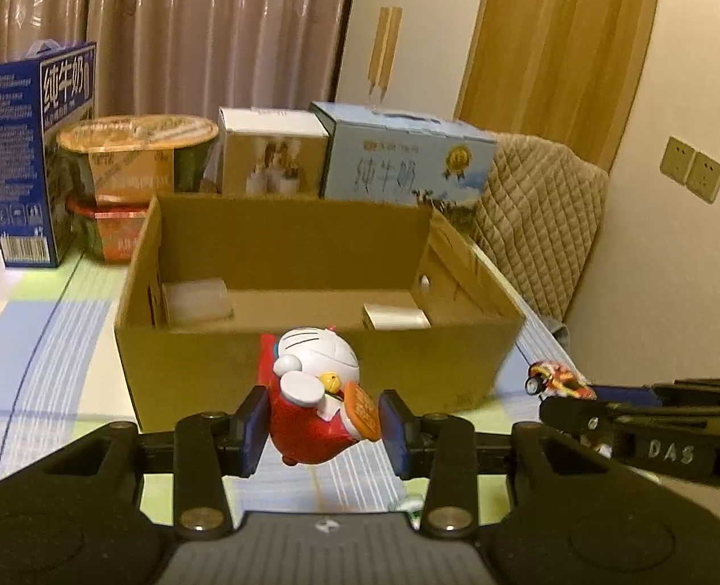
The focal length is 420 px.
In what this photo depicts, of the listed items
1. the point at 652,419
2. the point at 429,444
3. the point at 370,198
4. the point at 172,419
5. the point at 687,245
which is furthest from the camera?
the point at 687,245

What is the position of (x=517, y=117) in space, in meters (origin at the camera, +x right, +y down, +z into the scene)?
(0.315, -0.343, 0.745)

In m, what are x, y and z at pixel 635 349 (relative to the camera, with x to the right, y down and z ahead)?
(0.667, 0.134, 0.855)

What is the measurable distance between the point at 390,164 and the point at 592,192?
1.853ft

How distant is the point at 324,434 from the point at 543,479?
82 millimetres

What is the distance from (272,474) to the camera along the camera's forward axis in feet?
1.062

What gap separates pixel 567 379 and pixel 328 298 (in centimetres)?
35.3

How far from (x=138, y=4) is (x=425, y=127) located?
1.103 metres

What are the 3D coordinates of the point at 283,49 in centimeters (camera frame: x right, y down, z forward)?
(-24.4, -82.8, 125.4)

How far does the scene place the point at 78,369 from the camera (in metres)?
0.349

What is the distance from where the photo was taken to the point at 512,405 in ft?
1.451

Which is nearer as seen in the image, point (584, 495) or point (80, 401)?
point (584, 495)

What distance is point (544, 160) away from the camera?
2.534 feet

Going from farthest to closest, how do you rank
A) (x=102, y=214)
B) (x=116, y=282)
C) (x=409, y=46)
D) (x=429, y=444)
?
(x=409, y=46), (x=116, y=282), (x=102, y=214), (x=429, y=444)

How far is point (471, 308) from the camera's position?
43.6cm

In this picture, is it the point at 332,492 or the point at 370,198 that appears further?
the point at 370,198

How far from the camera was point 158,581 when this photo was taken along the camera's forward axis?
42mm

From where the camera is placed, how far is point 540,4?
1.998 ft

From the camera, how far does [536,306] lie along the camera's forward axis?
955 mm

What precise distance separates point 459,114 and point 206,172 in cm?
46.7

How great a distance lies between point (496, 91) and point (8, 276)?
0.853 meters

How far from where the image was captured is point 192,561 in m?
0.047

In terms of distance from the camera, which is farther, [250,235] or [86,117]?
[86,117]
